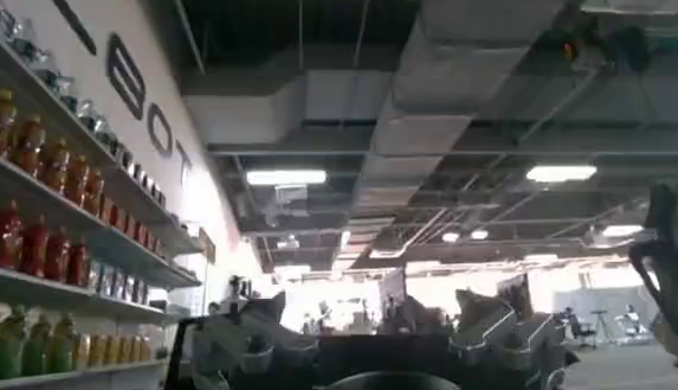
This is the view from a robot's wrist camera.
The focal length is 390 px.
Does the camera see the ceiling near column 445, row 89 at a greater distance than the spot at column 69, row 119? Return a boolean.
True
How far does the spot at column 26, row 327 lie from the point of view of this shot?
1153 millimeters
